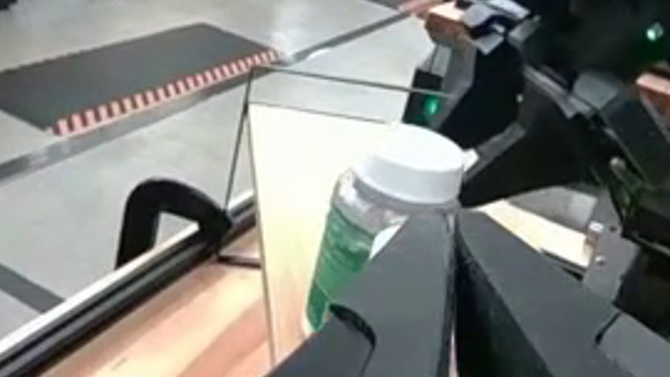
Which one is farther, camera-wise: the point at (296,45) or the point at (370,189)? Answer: the point at (296,45)
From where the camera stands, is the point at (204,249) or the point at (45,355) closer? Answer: the point at (45,355)
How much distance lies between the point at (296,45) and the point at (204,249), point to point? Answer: 337.4 cm
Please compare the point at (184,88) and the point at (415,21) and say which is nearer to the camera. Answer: the point at (184,88)
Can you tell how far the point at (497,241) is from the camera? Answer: 9.3 cm
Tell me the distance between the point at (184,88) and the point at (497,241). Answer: 325.0 cm
